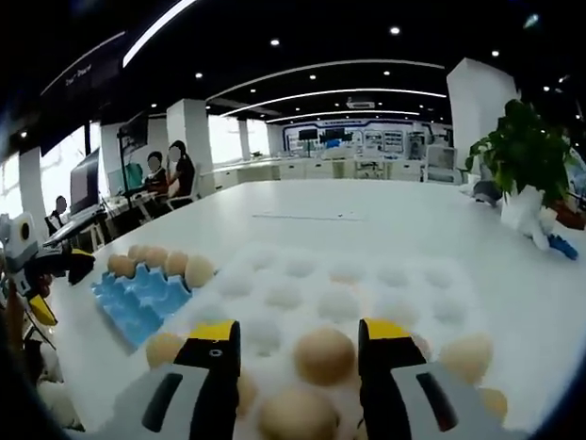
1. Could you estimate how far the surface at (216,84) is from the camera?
351 cm
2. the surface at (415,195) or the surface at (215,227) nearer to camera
The surface at (215,227)
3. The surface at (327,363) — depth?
10 cm
